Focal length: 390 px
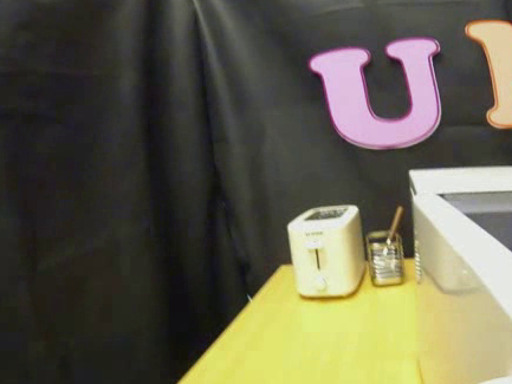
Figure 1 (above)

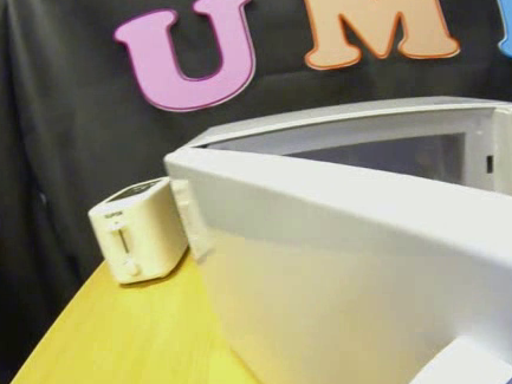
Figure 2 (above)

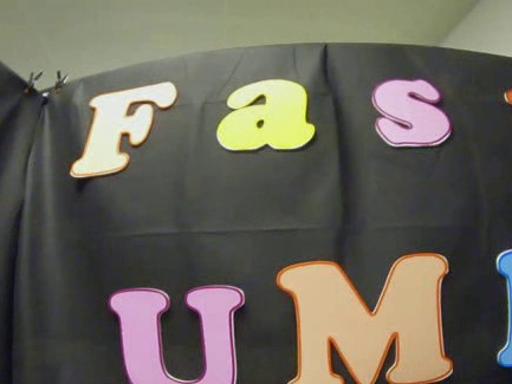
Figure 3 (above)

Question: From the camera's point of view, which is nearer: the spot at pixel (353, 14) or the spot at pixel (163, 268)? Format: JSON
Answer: {"answer": "spot at pixel (163, 268)"}

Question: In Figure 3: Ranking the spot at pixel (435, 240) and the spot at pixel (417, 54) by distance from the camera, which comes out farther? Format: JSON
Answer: {"answer": "spot at pixel (417, 54)"}

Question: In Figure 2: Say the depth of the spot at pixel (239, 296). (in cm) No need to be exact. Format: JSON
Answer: {"answer_cm": 27}

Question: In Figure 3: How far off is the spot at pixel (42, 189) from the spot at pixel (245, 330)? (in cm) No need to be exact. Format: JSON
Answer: {"answer_cm": 65}

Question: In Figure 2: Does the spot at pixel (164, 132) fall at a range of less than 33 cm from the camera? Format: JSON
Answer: {"answer": false}

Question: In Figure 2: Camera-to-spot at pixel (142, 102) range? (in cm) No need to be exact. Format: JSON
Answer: {"answer_cm": 78}

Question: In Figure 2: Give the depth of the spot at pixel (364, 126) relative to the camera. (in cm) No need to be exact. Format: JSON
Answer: {"answer_cm": 33}

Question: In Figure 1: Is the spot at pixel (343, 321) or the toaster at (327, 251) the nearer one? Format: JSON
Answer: {"answer": "spot at pixel (343, 321)"}

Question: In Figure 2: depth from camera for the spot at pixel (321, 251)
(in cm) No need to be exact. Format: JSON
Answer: {"answer_cm": 15}

